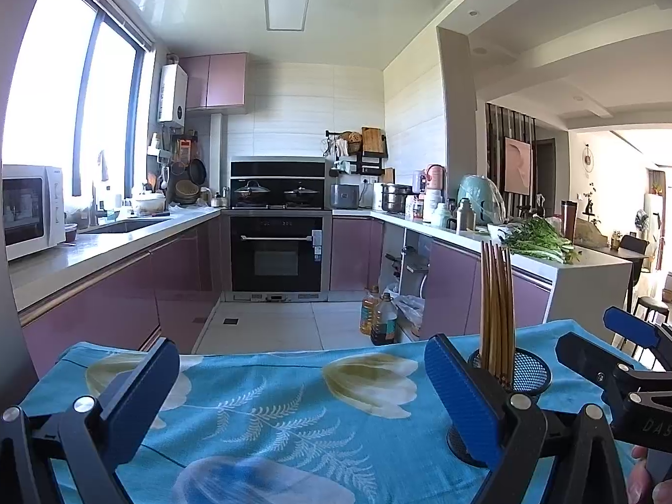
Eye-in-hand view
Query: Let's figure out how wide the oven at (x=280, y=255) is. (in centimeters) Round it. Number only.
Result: 83
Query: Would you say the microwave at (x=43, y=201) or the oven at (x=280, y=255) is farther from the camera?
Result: oven
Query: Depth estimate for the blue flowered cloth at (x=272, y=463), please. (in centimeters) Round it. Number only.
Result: 23
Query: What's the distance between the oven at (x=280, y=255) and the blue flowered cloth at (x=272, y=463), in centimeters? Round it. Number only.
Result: 227
